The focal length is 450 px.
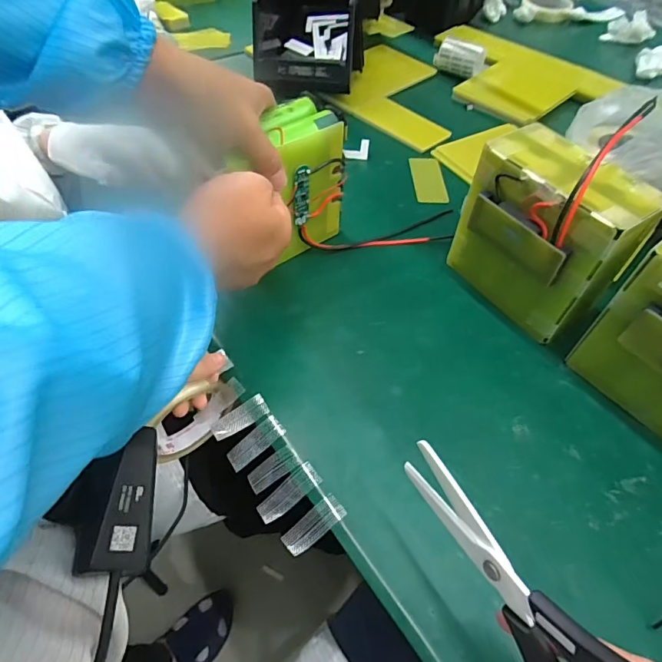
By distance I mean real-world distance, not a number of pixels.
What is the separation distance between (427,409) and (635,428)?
0.175m

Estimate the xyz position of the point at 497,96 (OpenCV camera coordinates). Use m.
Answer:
(0.262, -0.369, 0.712)

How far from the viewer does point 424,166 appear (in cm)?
61.4

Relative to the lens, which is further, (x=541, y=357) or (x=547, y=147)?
(x=541, y=357)

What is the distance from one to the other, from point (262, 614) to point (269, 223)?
2.812ft

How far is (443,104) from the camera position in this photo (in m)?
0.715

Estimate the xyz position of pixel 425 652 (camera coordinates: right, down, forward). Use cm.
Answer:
(6.0, 20.4, 28.7)

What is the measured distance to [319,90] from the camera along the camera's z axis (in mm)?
683

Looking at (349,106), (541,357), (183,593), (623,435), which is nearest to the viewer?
(623,435)

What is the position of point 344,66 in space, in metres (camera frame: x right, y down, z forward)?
(0.019, -0.384, 0.656)

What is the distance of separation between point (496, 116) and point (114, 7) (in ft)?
1.875

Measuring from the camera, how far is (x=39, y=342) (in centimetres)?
11.6

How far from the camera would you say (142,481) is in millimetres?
233

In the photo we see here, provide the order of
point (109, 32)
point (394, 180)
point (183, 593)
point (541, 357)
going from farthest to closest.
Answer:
point (183, 593) > point (394, 180) > point (541, 357) > point (109, 32)

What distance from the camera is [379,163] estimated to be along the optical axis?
623 mm

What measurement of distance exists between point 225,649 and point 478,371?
31.00 inches

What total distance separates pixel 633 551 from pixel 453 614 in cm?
14.4

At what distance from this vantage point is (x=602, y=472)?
363 millimetres

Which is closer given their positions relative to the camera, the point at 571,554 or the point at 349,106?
the point at 571,554

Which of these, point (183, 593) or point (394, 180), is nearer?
point (394, 180)

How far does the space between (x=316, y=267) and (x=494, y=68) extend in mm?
536

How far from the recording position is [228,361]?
1.332 feet

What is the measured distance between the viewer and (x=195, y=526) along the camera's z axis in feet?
1.892
